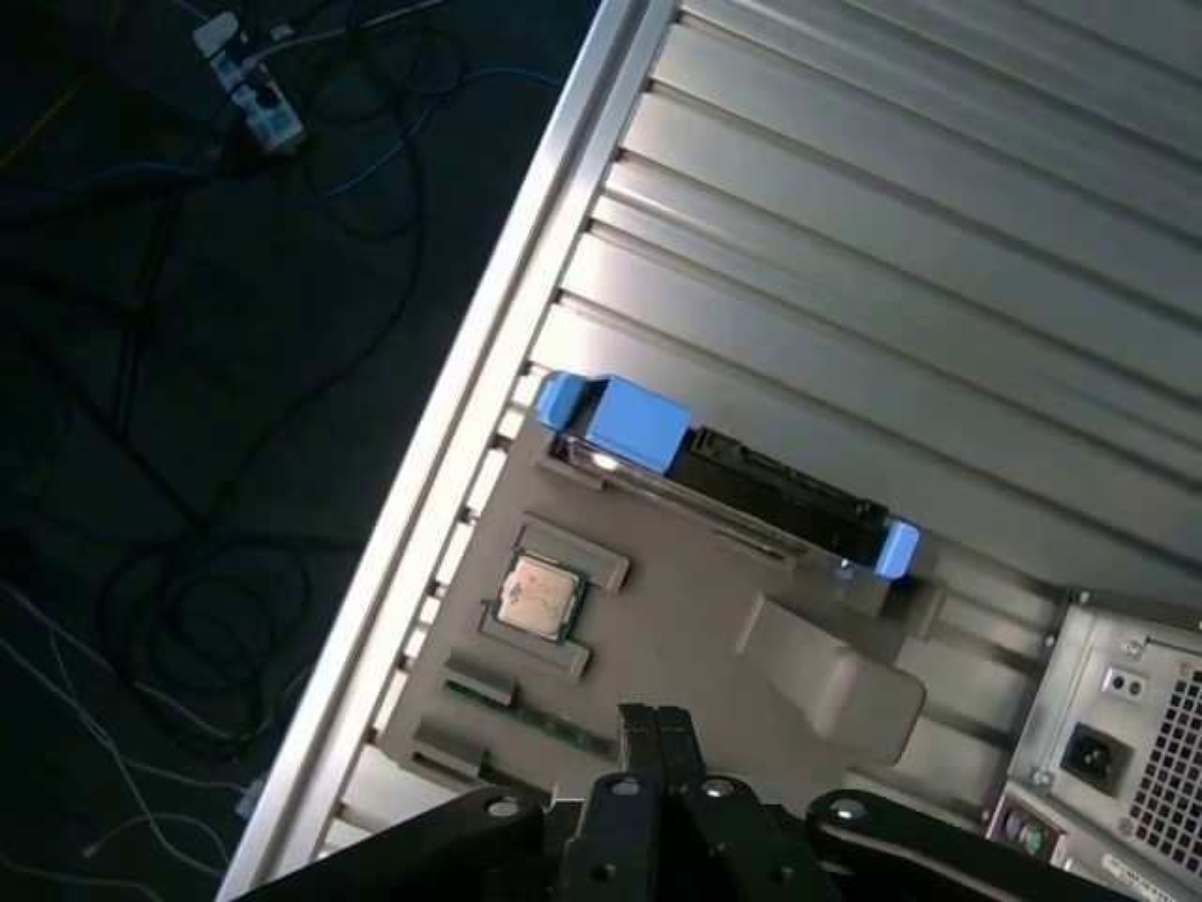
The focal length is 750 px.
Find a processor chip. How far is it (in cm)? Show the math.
Pixel: (539, 590)
Opposite edges: (503, 582), (575, 610)
Size in pixels = sqrt((575 - 503)**2 + (610 - 582)**2) = 77 px
Physical size ~ 3.6 cm
Distance = focal length * physical size / size in pixels = 750 * 3.6 / 77 = 35.1 cm
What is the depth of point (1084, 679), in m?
0.357
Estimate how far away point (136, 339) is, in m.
1.164
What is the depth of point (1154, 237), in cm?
38.3
